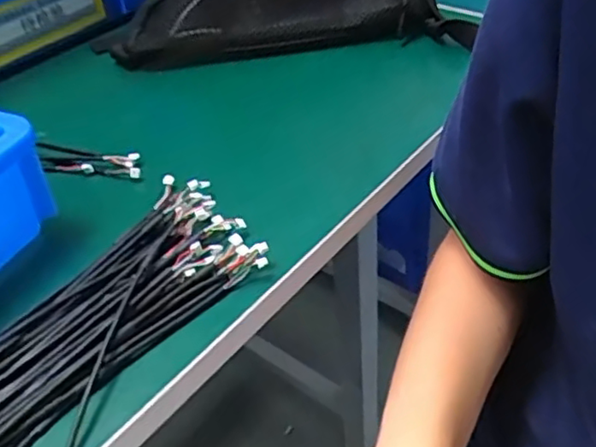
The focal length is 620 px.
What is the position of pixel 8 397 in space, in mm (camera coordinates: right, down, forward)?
(-137, 83, 309)

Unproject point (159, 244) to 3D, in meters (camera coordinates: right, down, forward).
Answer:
(-0.082, 0.012, 0.380)

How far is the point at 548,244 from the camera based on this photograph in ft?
1.00

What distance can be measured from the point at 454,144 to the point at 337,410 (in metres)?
0.80

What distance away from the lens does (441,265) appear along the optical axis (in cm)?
38.4

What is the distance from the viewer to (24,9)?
0.56 metres

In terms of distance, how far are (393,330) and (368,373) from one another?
8.4 cm

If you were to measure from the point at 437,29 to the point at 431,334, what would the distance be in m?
0.32

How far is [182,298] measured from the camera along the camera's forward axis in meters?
0.35

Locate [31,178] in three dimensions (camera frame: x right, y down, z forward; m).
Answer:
(-0.156, -0.027, 0.380)

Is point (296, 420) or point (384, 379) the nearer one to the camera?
point (384, 379)

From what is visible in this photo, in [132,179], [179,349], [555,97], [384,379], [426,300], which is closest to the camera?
[555,97]

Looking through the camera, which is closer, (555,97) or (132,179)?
(555,97)

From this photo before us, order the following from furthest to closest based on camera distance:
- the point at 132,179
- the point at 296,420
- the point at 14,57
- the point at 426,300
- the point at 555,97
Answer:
the point at 296,420 → the point at 14,57 → the point at 132,179 → the point at 426,300 → the point at 555,97

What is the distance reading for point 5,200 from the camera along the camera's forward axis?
0.36m

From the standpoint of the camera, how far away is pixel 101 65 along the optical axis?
588mm

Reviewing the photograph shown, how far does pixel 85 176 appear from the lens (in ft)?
1.50

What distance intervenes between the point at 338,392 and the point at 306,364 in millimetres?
82

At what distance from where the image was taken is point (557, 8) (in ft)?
0.78

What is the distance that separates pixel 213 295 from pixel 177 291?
20 millimetres

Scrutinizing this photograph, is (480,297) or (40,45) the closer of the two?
(480,297)

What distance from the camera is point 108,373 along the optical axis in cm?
32.0

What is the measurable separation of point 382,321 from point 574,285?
2.348ft
